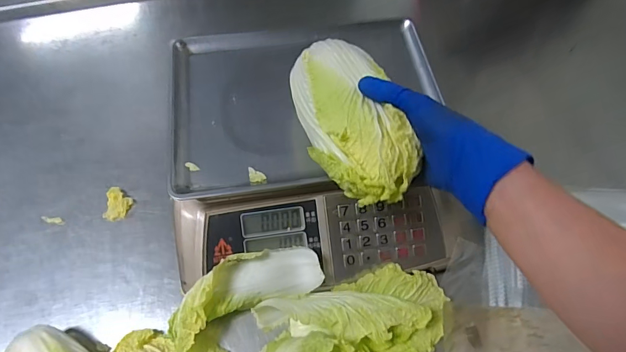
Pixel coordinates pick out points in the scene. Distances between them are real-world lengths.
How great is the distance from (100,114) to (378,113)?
0.48 m

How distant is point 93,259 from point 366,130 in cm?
39.5

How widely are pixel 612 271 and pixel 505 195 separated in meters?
0.08

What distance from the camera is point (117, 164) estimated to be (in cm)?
57.5

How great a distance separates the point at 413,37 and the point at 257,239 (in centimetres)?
34.7

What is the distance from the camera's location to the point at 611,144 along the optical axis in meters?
1.11

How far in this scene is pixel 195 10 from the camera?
75.0 centimetres

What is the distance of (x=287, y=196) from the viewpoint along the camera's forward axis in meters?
0.46

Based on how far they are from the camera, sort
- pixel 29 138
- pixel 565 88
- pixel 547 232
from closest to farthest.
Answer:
pixel 547 232 → pixel 29 138 → pixel 565 88

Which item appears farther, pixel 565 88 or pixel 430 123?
pixel 565 88

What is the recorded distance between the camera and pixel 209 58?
52.8cm

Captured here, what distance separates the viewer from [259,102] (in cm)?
49.8

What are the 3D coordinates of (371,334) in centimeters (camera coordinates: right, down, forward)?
(6.4, 17.4, 42.6)

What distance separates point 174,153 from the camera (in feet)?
1.46

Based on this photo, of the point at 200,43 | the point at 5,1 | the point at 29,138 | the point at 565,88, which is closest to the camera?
the point at 200,43

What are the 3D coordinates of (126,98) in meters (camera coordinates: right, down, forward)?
(-0.302, -0.126, 0.630)

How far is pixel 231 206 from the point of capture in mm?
448

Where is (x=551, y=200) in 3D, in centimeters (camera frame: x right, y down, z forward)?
(17.0, 1.7, 27.7)

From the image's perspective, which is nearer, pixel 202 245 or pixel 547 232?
pixel 547 232

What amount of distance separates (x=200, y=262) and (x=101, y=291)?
0.14m

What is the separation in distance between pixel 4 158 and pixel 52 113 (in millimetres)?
96

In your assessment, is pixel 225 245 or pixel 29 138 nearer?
pixel 225 245

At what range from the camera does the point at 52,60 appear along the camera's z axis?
680 mm
